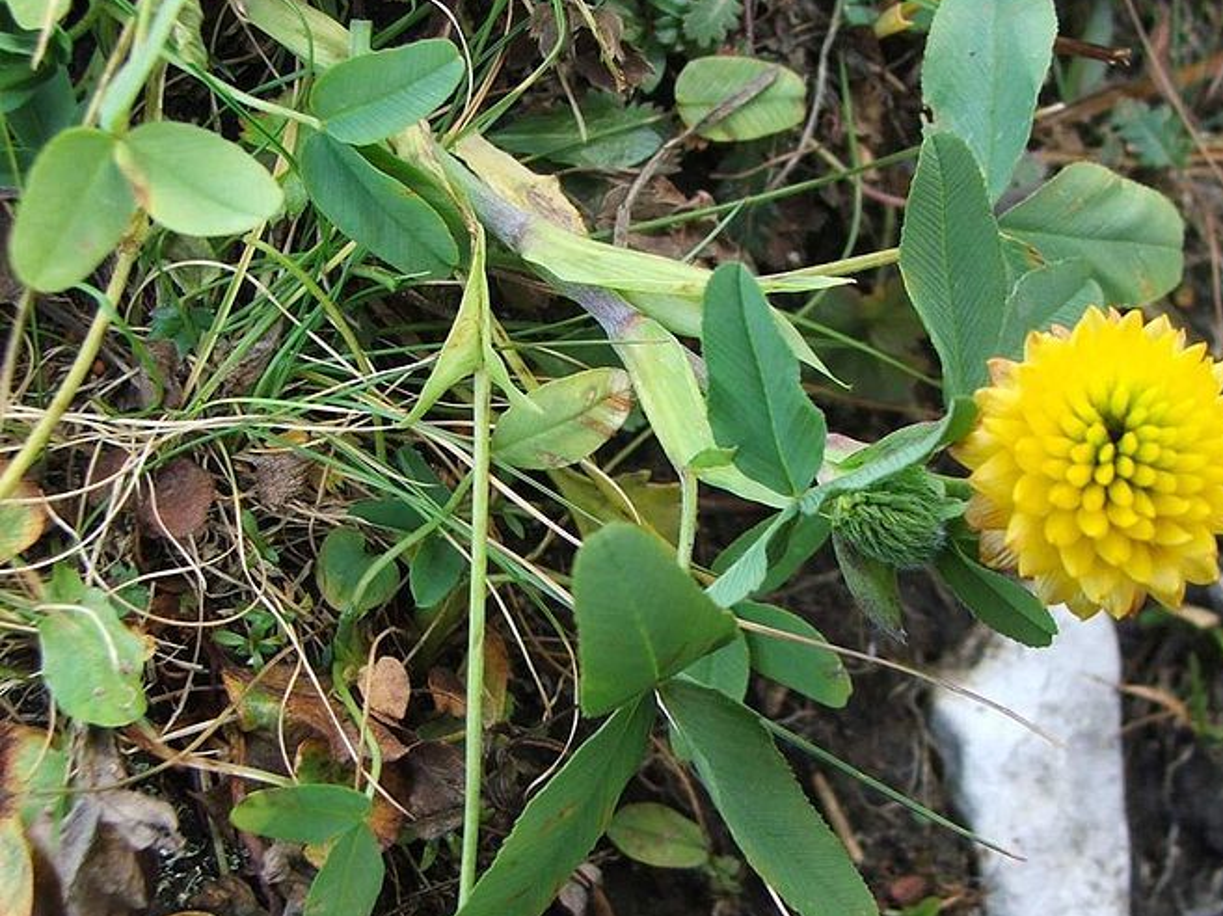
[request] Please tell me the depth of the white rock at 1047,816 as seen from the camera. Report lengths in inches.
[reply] 6.7
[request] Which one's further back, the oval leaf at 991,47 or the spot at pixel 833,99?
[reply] spot at pixel 833,99
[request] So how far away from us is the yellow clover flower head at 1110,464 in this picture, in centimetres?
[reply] 11.9
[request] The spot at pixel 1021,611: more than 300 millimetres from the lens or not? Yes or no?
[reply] No
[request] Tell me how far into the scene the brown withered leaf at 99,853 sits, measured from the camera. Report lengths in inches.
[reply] 5.1
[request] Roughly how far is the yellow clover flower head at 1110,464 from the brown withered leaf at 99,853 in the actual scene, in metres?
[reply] 0.068
